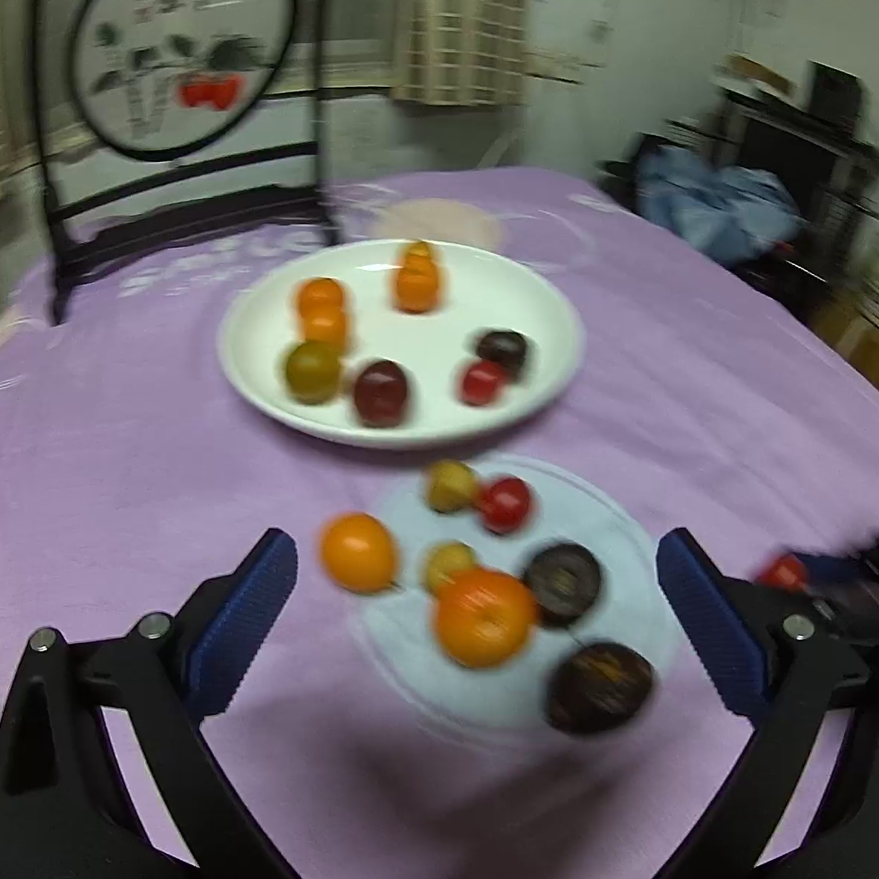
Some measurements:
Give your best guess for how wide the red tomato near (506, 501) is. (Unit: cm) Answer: 2.7 centimetres.
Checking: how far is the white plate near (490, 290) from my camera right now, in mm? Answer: 393 millimetres.
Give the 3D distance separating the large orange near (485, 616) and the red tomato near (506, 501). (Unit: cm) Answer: 6.6 centimetres.
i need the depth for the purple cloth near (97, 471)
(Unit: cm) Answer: 21.6 centimetres.
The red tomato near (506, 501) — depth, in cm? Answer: 22.0 centimetres.
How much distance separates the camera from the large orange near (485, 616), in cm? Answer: 16.6 centimetres.
